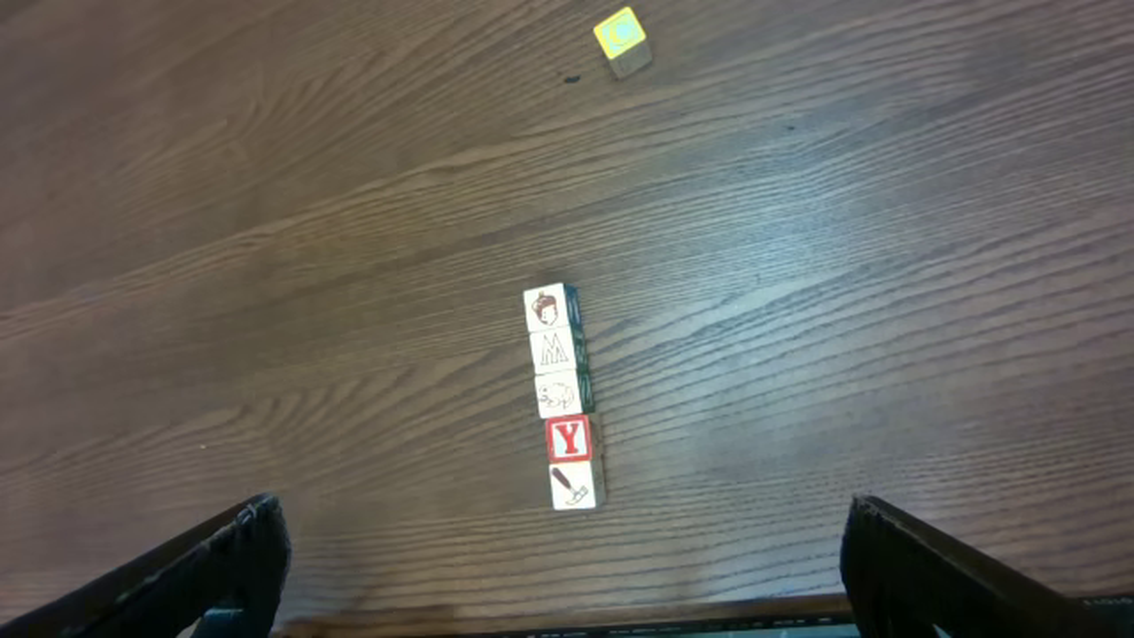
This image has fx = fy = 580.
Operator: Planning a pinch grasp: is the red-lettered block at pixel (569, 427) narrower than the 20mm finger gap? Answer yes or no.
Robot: no
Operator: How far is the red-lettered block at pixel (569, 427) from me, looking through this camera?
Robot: 0.386m
